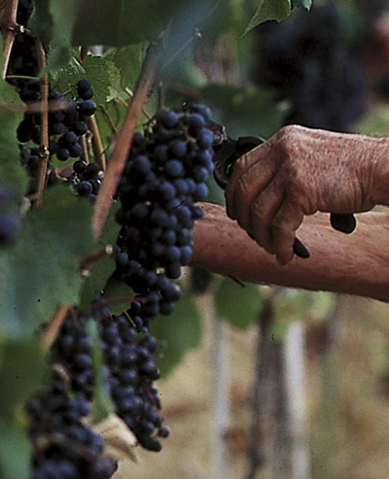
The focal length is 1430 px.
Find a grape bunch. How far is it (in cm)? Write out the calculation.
Position in the image: (162, 207)
Endpoints: (139, 329), (190, 102)
Size in pixels = √((190 − 139)² + (329 − 102)²) = 233 px
Real size ≈ 16.9 cm
Distance from the camera = focal length × real size / size in pixels = 1430 × 16.9 / 233 = 103.7 cm
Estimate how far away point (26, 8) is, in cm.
104.4
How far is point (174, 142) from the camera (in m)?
1.026
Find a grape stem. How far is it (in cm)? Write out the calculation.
Position in the image: (125, 136)
Endpoints: (94, 235), (162, 33)
Size in pixels = √((162 − 94)² + (235 − 33)²) = 213 px
Real size ≈ 13.4 cm
Distance from the camera = focal length × real size / size in pixels = 1430 × 13.4 / 213 = 90.0 cm
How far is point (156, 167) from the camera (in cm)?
103.2
